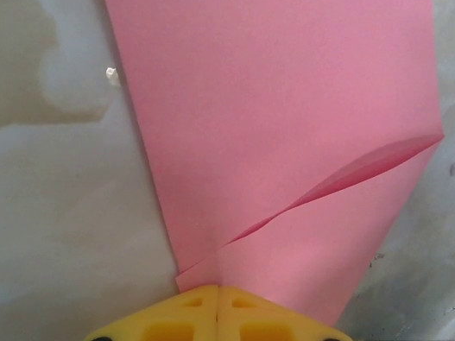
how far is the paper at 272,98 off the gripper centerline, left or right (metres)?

right: 0.013 m

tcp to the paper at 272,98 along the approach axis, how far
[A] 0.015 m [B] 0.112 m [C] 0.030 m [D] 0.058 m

[A] 0.015 m

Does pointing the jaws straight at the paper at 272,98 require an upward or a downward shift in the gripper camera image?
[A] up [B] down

[A] up

